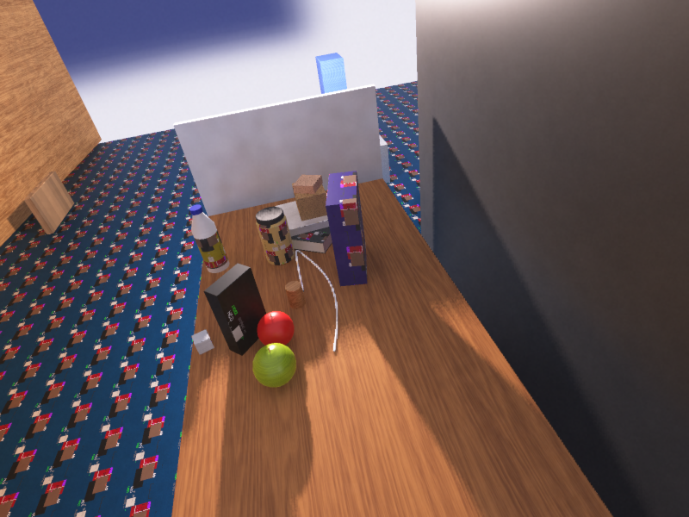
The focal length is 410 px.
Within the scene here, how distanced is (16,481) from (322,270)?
5.061 feet

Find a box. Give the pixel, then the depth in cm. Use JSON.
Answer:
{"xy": [307, 183], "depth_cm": 112.9}

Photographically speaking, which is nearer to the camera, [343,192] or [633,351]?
[633,351]

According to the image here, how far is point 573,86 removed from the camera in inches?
25.00

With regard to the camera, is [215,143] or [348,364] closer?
[348,364]

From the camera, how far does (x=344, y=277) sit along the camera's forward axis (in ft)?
3.236

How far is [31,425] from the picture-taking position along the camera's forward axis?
1.776 m

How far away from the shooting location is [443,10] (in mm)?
1003

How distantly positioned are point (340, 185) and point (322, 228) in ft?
0.802

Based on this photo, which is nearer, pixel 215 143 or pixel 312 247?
pixel 312 247

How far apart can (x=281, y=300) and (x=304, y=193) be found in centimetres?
31.9

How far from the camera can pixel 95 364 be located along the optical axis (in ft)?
6.605

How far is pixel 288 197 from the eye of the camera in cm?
145.2

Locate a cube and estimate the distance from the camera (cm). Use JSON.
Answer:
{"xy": [202, 341], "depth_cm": 87.0}

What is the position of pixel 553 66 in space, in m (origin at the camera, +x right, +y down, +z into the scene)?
(0.338, -0.311, 0.668)

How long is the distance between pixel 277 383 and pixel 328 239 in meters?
0.479

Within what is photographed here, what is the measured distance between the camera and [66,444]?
5.506 ft

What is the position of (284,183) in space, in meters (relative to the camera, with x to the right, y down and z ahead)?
(-0.206, -0.259, 1.417)

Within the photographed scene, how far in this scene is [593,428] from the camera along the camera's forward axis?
30.97 inches
